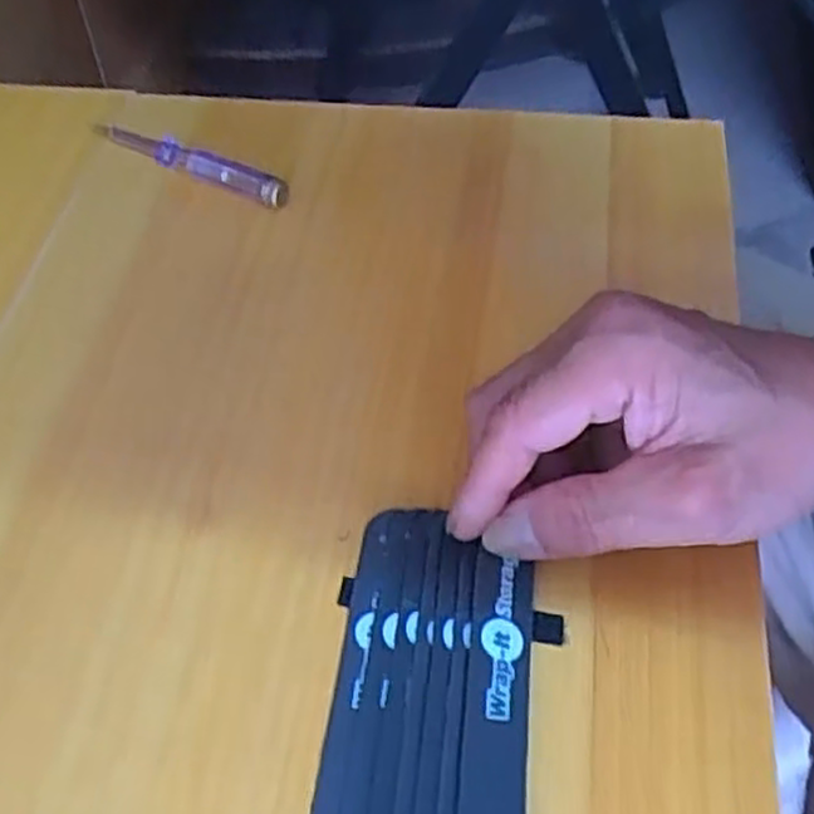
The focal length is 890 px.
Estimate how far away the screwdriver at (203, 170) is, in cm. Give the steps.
Edge pixels: (97, 125), (287, 199)
Physical span across the view ≈ 9.7 cm
Span in the image = √((287 - 97)² + (199 - 125)²) = 204 px
Distance = focal length · physical span / span in the image = 890 · 9.7 / 204 = 42.3 cm
